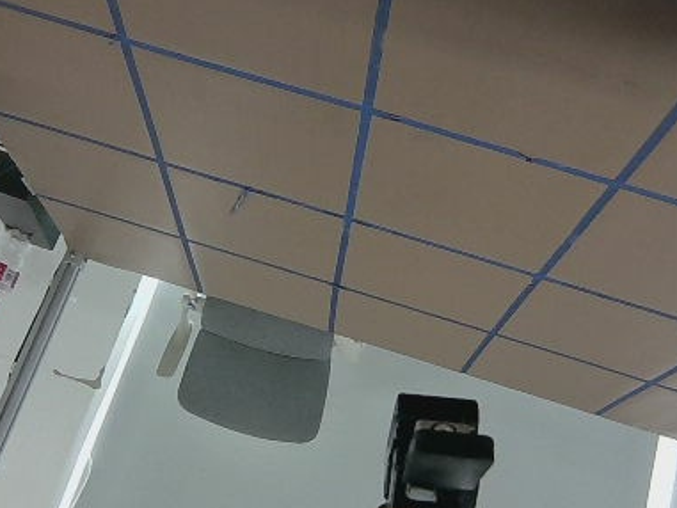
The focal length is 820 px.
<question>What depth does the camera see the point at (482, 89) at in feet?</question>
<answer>It's 2.3 feet away.</answer>
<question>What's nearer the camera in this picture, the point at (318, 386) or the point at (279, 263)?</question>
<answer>The point at (279, 263) is nearer.</answer>
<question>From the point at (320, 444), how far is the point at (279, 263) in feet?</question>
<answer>About 2.8 feet.</answer>
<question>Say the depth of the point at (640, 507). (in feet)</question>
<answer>Maybe 5.9 feet.</answer>
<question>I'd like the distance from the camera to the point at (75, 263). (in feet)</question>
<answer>Somewhere near 4.8 feet.</answer>
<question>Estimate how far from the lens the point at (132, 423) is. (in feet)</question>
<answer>Somewhere near 6.5 feet.</answer>
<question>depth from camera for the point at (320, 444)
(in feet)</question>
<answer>Maybe 6.4 feet.</answer>
